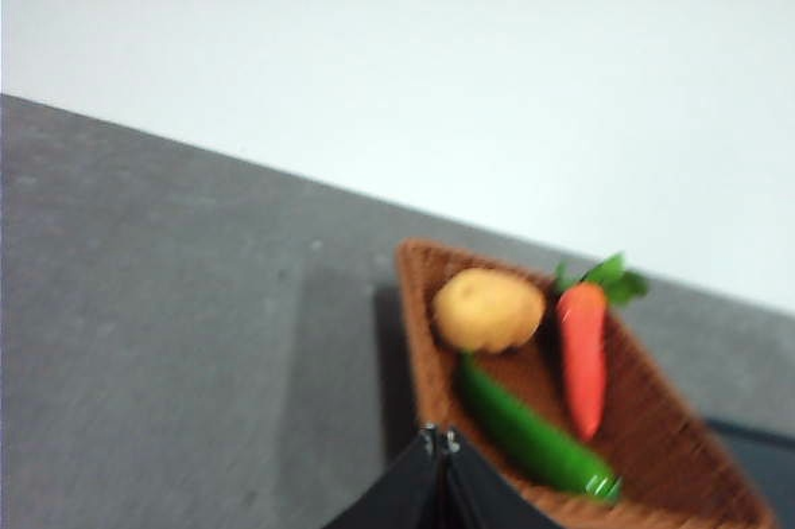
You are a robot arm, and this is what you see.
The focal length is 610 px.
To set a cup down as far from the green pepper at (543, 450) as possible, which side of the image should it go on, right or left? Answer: Left.
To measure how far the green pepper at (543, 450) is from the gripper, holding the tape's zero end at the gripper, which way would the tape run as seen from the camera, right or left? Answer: Right.
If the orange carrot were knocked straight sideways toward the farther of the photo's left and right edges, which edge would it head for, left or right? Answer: Left.
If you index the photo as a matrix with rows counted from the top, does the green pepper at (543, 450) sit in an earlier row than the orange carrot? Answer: No.
